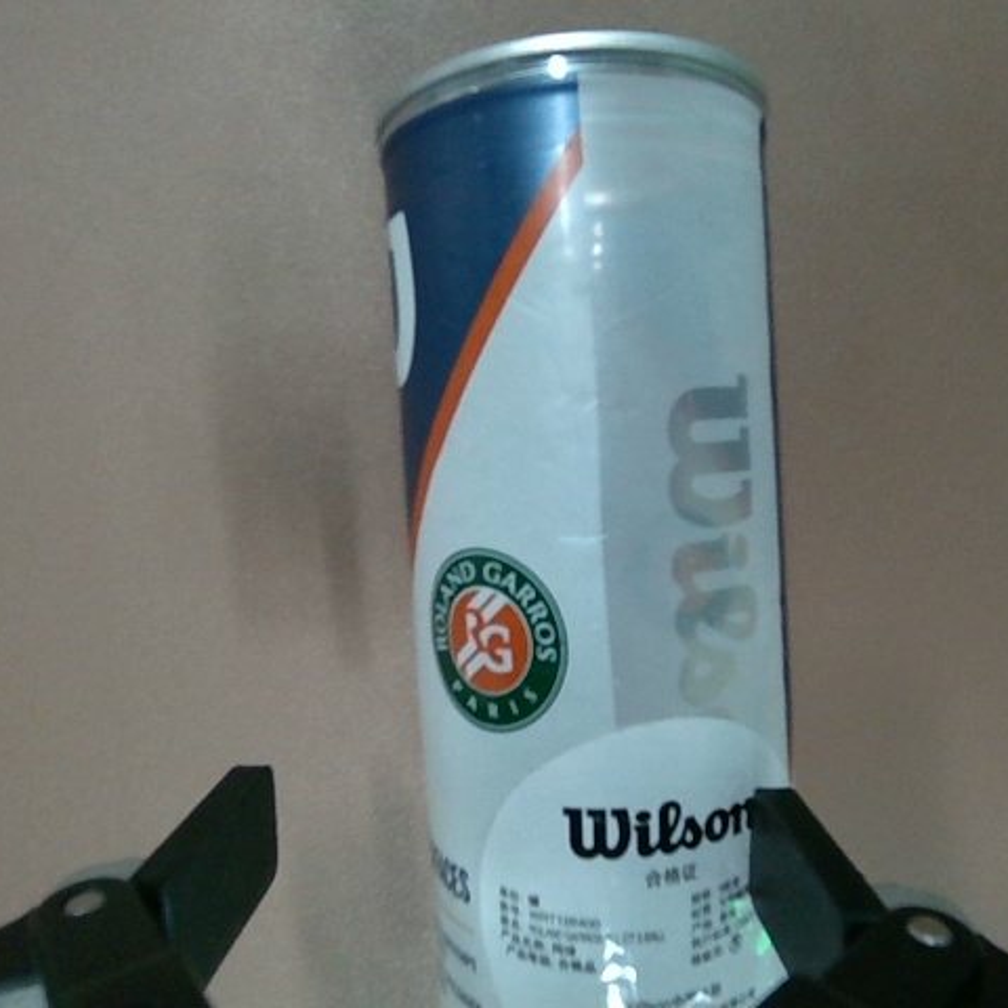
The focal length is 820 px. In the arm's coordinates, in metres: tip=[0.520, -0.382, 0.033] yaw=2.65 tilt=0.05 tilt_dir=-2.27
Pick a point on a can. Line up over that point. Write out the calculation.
Can: pixel (593, 526)
Where the gripper would land: (516, 820)
Offset right in the picture ≈ 0.015 m
Offset up in the picture ≈ 0.061 m
Picture right, in the arm's axes = (cos(yaw), sin(yaw)) = (cos(2.65), sin(2.65)) = (-0.882, 0.472)
Picture up, in the arm's axes = (-sin(yaw), cos(yaw)) = (-0.472, -0.882)
Move = offset right · picture right + offset up · picture up = 0.015 · (-0.882, 0.472) + 0.061 · (-0.472, -0.882) = (-0.042, -0.047) m
Target = tip + move = (0.520, -0.382) + (-0.042, -0.047) = (0.478, -0.429) m
Length of the move = √((-0.042)² + (-0.047)²) = 0.063 m
Lined up to begin with (within 0.02 m)? 0.063 ≥ 0.02, so no
